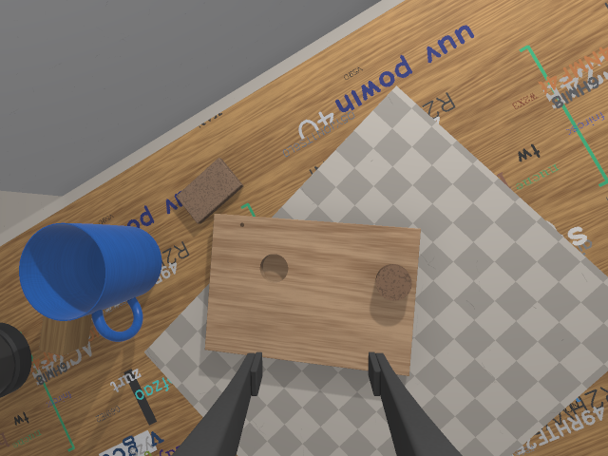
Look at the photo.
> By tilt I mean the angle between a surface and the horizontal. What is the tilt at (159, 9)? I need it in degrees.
90
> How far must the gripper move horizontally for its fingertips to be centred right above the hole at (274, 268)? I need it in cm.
8.3
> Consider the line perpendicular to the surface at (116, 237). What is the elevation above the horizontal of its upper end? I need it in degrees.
2
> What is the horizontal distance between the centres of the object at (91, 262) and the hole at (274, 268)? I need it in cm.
18.0
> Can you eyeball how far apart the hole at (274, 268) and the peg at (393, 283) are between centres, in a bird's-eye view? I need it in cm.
12.5
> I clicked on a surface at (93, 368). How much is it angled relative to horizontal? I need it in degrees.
0
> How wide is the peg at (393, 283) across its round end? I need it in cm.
3.5
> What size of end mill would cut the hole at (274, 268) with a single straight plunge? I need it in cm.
3.1
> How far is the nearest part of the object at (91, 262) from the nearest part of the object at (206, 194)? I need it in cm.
5.5
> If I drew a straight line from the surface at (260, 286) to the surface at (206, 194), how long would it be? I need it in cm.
11.9
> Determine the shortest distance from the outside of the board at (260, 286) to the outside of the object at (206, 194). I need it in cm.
0.6
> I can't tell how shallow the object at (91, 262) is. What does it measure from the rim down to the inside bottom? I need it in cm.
10.5
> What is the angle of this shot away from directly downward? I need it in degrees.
9
